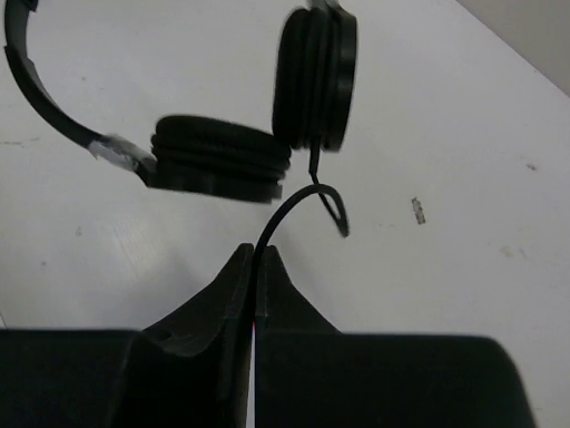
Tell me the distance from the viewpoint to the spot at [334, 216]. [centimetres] 44.2 cm
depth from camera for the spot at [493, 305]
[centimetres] 42.6 cm
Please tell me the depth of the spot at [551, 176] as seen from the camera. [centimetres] 51.3 cm
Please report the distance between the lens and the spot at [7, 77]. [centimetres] 46.2 cm
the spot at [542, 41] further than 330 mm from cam Yes
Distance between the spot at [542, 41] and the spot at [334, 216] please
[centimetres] 39.8 cm
